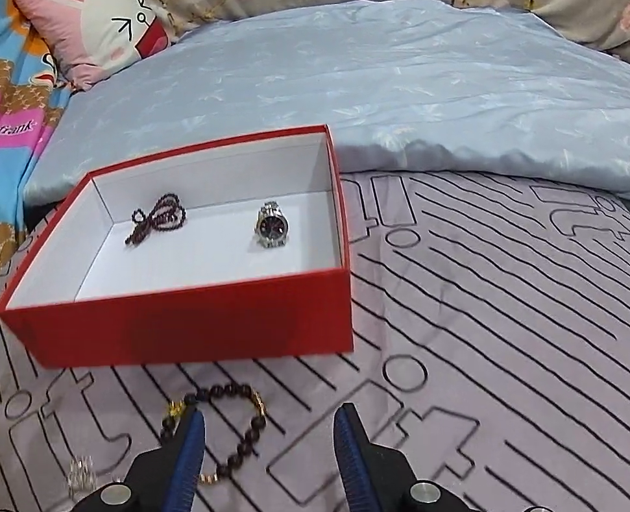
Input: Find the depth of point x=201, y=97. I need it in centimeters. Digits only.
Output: 52
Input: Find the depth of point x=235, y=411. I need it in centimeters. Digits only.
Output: 21
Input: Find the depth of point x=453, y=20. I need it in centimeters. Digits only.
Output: 80
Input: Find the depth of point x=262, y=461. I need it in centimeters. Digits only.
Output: 18
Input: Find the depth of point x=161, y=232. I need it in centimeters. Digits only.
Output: 35
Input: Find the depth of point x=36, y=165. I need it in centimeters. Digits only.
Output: 46
